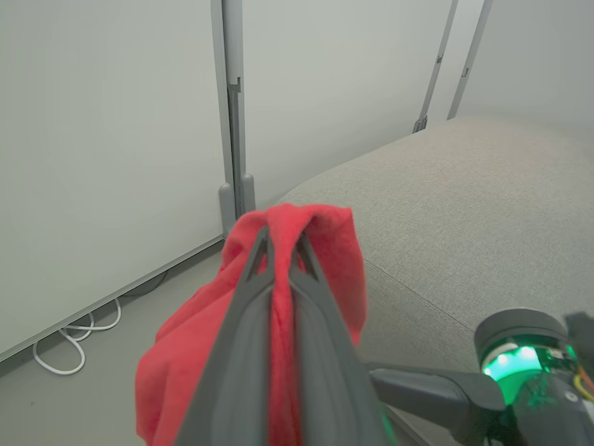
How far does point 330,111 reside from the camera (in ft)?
3.235

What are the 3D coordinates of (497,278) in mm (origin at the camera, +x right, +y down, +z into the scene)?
(270, 75, 408)

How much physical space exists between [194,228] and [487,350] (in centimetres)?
75.2

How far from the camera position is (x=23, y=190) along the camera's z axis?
1.585 feet

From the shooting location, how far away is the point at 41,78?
1.427 ft

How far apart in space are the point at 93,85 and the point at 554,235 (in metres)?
0.800

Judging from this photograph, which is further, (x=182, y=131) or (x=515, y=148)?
(x=515, y=148)

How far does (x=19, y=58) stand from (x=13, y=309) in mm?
456

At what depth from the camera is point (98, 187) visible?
1.876 ft

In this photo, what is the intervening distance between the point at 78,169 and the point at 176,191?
0.211 m

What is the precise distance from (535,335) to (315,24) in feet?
2.813

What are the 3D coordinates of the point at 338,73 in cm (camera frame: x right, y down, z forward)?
(13.1, -46.7, 92.6)

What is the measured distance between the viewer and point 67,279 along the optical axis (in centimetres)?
60.7

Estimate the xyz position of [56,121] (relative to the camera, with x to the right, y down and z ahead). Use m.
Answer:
(-0.400, -0.169, 0.475)

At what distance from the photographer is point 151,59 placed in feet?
1.770

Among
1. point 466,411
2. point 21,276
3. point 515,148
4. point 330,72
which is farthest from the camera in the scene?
point 330,72

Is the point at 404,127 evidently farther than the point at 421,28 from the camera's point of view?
Yes

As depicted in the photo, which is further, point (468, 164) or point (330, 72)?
point (330, 72)

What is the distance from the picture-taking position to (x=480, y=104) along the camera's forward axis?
1.303 metres

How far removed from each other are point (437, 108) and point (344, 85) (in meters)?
0.742

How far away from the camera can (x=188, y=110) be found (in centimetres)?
63.9

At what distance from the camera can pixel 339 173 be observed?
0.652 metres

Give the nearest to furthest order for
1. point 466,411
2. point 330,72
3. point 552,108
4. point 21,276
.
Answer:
1. point 466,411
2. point 21,276
3. point 330,72
4. point 552,108
